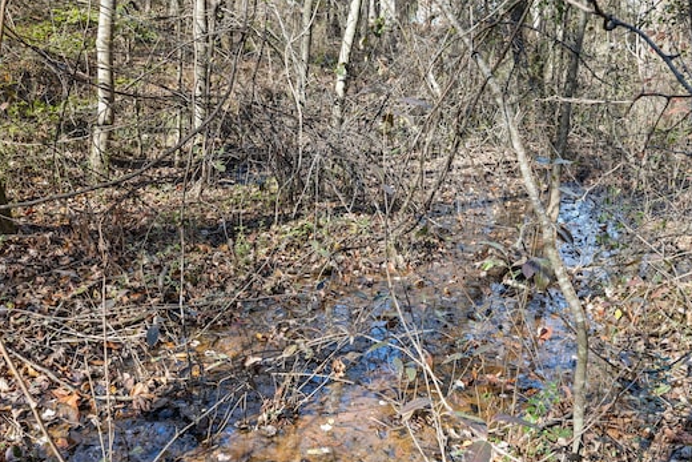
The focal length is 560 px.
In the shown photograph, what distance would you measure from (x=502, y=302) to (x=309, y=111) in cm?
331

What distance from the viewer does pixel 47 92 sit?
820 centimetres

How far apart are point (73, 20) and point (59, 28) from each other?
112cm

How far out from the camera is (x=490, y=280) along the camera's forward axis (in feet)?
20.8

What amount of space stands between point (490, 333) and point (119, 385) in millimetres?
3100

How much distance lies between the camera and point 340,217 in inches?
293

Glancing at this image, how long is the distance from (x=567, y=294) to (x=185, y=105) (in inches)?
164

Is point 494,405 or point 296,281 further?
point 296,281

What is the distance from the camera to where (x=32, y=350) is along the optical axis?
4.07 metres

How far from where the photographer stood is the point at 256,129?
6.51 meters

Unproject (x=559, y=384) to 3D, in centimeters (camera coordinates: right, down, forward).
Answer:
(147, 105, 396)

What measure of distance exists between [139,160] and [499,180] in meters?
5.63

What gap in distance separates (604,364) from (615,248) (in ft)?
8.59

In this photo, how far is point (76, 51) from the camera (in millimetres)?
7740

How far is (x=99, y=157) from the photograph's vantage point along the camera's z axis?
7.69 meters

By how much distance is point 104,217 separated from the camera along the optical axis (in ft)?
17.6

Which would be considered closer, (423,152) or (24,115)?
(423,152)

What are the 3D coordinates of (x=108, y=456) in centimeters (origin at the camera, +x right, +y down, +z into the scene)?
(-141, 134, 332)

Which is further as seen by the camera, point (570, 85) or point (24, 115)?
point (24, 115)

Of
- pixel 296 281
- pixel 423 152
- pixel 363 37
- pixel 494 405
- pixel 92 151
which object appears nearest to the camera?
pixel 423 152

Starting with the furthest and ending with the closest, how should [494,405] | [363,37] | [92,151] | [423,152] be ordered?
[363,37] > [92,151] > [494,405] > [423,152]

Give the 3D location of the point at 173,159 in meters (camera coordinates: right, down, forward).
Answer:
(-2.62, -1.09, 8.41)

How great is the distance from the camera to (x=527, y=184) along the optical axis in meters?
2.26
